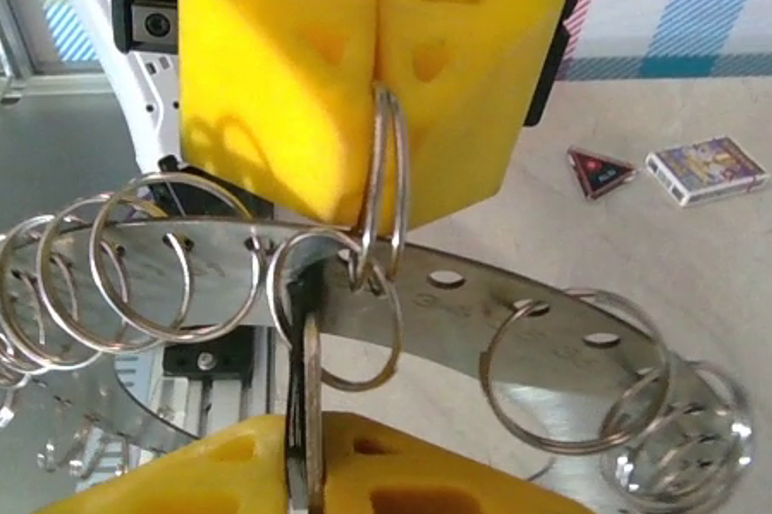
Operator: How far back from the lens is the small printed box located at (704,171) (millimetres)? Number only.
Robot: 626
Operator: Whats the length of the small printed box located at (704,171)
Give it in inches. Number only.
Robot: 3.6
